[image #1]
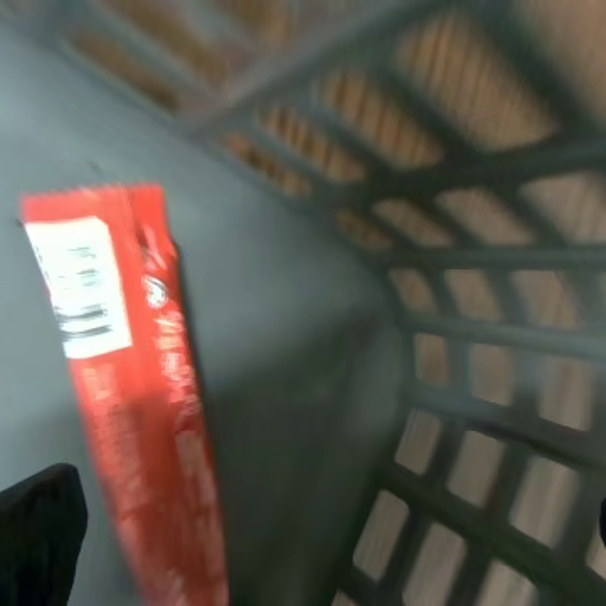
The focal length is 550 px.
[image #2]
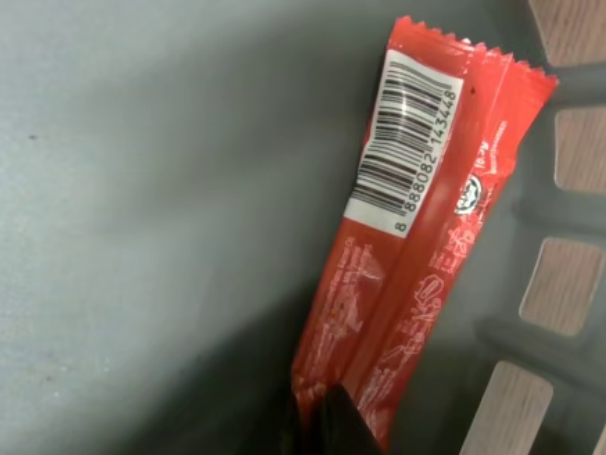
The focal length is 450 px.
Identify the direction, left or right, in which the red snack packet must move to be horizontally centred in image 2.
Left.
